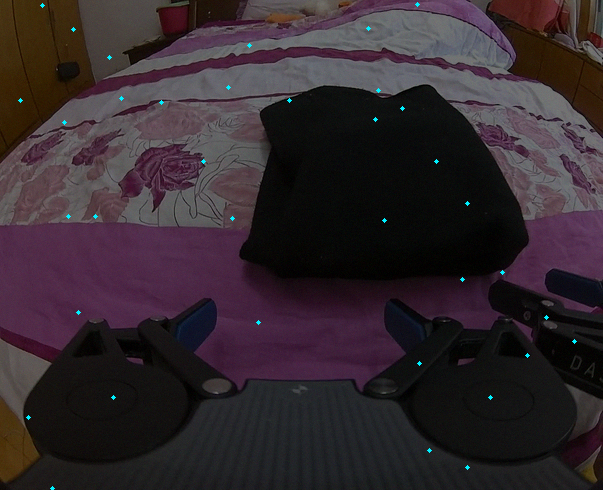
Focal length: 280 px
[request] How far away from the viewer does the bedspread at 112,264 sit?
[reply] ~188 mm
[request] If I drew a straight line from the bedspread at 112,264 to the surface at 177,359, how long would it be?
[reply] ~167 mm
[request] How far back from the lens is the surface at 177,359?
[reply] ~68 mm
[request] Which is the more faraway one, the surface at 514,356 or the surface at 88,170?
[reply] The surface at 88,170
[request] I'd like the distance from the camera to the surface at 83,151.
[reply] ~315 mm
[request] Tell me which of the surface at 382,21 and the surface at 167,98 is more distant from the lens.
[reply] The surface at 382,21
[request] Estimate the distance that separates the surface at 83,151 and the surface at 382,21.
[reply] ~931 mm
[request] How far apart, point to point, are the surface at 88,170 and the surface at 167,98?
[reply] ~211 mm
